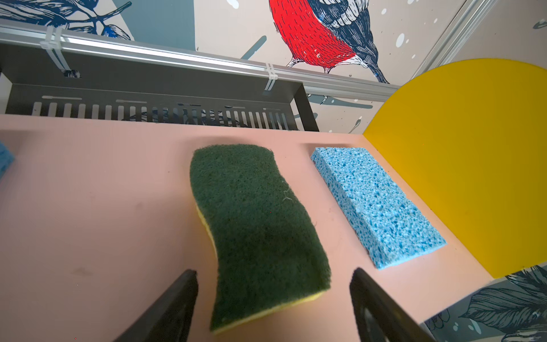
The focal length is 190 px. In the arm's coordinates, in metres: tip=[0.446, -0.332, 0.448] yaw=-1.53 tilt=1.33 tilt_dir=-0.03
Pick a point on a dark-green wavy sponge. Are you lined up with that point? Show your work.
Dark-green wavy sponge: pixel (254, 222)
Going straight down, the gripper lands at: (271, 278)
Gap right in the picture ≈ -0.011 m
Gap up in the picture ≈ 0.028 m
Picture right, in the arm's axes = (cos(yaw), sin(yaw)) = (cos(-1.53), sin(-1.53)) = (0.041, -0.999)
Picture up, in the arm's axes = (-sin(yaw), cos(yaw)) = (0.999, 0.041)
Move = gap right × picture right + gap up × picture up = -0.011 × (0.041, -0.999) + 0.028 × (0.999, 0.041) = (0.028, 0.012) m
Goal = tip + move = (0.446, -0.332) + (0.028, 0.012) = (0.474, -0.320) m
Distance to move = √(0.028² + 0.012²) = 0.030 m
Lined up (within 0.02 m)? 0.030 ≥ 0.02, so no
